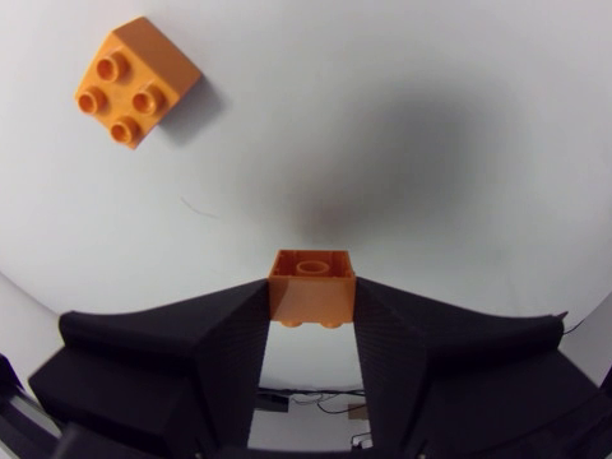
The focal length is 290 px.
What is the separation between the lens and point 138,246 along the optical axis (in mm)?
167

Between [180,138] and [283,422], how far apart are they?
4.405ft

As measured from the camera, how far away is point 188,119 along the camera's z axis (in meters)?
0.096

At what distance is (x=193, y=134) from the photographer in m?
0.101

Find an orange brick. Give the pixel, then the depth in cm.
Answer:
(313, 283), 10.4 cm

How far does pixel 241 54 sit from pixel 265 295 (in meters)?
0.081

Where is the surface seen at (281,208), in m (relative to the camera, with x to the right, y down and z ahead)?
(-0.011, -0.010, 0.132)

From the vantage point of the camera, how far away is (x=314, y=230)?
143 mm

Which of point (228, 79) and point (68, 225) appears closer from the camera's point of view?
point (228, 79)

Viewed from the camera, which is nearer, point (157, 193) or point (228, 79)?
point (228, 79)

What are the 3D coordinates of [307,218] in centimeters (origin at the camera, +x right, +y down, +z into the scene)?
(0.1, -0.5, 13.7)

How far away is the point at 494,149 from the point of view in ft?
0.322

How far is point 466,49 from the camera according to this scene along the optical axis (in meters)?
0.069

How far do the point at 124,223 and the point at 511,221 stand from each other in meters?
0.224

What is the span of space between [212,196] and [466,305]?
8.61 inches

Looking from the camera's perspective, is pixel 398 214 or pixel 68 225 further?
pixel 68 225

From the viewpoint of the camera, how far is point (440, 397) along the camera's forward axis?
0.035m

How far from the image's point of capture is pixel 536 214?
12.7 cm
